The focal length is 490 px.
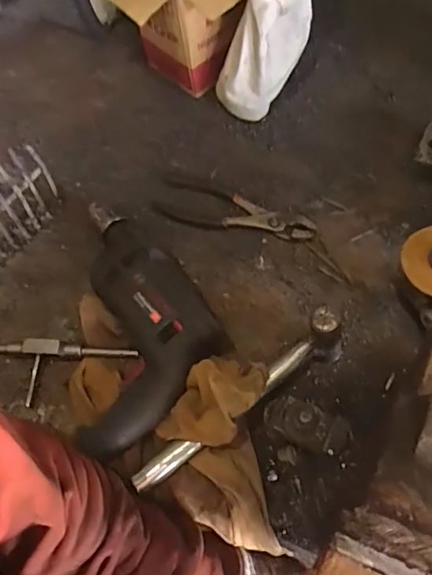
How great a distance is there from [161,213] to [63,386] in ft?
0.77

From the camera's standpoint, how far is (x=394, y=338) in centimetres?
51.4

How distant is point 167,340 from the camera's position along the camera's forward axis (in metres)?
0.46

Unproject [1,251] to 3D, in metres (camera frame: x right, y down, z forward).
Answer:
(-0.252, -0.039, 0.595)

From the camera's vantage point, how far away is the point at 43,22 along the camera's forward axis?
70.8 cm

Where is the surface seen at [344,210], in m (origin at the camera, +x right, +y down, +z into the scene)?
(0.157, -0.091, 0.594)

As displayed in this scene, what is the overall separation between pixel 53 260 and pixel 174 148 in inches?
8.56

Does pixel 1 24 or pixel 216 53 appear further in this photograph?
pixel 1 24

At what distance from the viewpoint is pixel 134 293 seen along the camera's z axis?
19.09 inches

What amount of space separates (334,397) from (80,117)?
0.49m

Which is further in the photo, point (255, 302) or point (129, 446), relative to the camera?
point (255, 302)

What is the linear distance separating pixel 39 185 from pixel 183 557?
1.422 ft

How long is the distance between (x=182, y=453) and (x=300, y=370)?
14.8 centimetres

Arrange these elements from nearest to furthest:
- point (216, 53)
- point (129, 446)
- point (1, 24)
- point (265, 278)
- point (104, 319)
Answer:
1. point (129, 446)
2. point (104, 319)
3. point (265, 278)
4. point (216, 53)
5. point (1, 24)

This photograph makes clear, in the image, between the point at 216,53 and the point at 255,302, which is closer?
the point at 255,302

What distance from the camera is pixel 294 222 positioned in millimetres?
579

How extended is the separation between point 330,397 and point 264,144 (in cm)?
34.2

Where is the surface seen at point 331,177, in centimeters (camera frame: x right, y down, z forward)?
(14.6, -13.5, 62.1)

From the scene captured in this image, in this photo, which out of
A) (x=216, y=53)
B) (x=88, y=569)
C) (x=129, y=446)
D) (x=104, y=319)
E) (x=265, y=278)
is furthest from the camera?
(x=216, y=53)

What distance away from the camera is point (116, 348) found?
51.3 cm

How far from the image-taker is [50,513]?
1.094 feet

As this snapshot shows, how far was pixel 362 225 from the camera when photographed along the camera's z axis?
579 mm

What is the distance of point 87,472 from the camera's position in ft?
1.26
